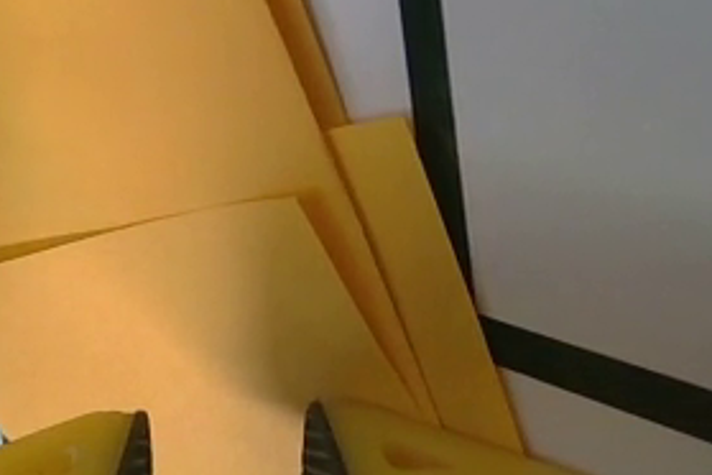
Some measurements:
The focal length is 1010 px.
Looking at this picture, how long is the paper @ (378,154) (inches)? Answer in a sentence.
Along its longest axis, the paper @ (378,154) measures 1.1 in.
